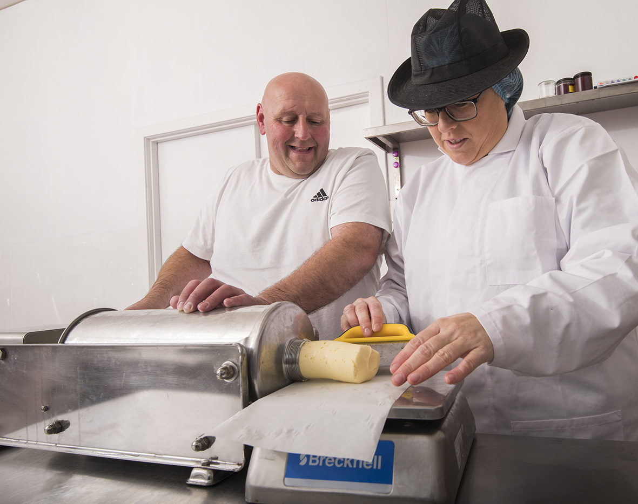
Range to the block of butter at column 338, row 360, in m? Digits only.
0.902

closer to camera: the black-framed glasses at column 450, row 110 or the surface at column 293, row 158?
black-framed glasses at column 450, row 110

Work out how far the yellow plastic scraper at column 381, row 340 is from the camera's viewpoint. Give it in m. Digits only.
1.079

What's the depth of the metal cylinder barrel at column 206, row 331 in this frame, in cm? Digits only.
94.0

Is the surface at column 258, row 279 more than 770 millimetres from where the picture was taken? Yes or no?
Yes.

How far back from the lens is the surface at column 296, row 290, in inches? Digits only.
52.5

